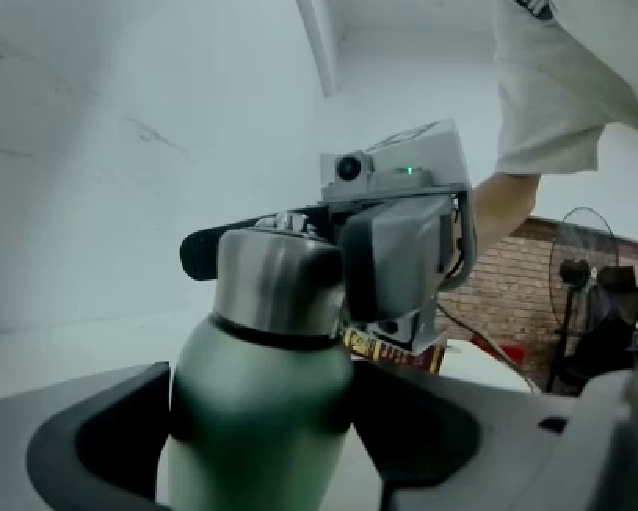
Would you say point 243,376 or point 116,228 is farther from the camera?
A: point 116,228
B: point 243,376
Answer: A
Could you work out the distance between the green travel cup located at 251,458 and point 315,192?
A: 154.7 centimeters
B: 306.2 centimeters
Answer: A
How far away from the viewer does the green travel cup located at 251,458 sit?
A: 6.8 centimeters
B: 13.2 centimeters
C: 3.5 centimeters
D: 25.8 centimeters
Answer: A
